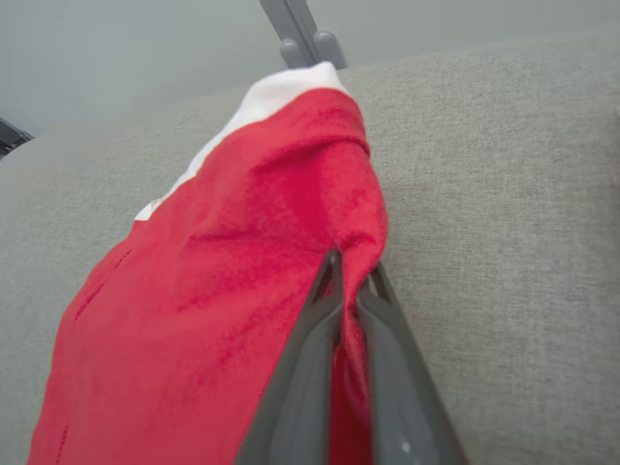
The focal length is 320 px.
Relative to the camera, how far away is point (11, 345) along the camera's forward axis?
249mm

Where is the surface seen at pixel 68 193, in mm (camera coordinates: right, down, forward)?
(-236, -38, 328)

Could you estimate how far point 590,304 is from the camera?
0.366 feet

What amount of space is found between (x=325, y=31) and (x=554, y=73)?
45.3 centimetres

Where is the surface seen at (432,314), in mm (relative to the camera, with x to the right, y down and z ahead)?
(53, 36, 134)

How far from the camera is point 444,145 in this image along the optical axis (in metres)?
0.175

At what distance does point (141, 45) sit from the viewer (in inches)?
26.15

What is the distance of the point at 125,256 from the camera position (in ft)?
0.583

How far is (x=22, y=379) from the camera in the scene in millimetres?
225

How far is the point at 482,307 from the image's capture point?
127mm

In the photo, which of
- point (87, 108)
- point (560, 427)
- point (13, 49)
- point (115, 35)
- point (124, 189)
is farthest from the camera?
point (87, 108)

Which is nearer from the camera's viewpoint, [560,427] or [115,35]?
[560,427]

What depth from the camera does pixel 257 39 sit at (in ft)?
1.921

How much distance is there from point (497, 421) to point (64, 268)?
12.01 inches

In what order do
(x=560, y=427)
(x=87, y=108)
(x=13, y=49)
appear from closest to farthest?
(x=560, y=427) < (x=13, y=49) < (x=87, y=108)

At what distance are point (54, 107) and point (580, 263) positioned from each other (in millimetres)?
1209

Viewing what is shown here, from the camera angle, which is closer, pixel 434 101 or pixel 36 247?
pixel 434 101

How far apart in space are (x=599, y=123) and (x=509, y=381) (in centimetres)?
13.5

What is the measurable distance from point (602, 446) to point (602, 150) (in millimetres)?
126

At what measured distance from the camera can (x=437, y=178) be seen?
0.542ft

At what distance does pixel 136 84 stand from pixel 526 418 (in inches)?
36.05

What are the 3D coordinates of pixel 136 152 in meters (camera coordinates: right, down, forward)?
(-0.163, -0.076, 0.313)

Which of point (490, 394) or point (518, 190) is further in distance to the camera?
point (518, 190)
